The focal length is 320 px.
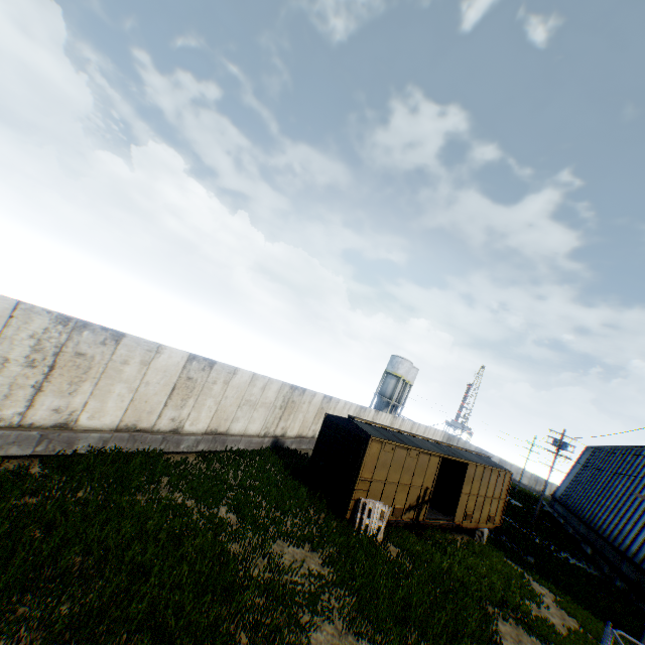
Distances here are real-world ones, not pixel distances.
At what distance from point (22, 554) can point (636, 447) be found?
48292 millimetres

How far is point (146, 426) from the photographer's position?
35.5 feet

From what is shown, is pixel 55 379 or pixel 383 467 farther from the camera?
pixel 383 467

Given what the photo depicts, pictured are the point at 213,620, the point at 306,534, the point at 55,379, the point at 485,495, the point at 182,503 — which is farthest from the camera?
the point at 485,495

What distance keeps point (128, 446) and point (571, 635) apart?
17.5 meters

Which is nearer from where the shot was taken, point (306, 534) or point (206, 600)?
point (206, 600)

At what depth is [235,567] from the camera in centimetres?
711

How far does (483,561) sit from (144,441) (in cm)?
1535

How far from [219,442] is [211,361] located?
4082 millimetres

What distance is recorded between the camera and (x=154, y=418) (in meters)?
11.0

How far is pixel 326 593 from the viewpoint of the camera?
27.8 ft

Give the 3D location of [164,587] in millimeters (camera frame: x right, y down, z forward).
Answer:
(-2910, 4880, 5949)

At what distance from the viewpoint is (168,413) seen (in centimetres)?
1138

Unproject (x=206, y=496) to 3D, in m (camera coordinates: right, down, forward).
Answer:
(-3.69, 5.51, 10.23)

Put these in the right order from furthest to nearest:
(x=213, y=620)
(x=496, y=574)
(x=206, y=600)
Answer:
1. (x=496, y=574)
2. (x=206, y=600)
3. (x=213, y=620)

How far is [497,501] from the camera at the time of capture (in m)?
19.2

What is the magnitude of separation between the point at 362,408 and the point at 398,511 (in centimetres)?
1276

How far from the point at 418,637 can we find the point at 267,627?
434 cm

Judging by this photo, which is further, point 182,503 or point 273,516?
point 273,516

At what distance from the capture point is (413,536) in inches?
533

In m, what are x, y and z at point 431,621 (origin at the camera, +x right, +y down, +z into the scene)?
(2.94, 8.02, 8.66)

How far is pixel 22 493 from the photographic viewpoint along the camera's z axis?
7.00 meters

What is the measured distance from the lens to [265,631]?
21.4 feet
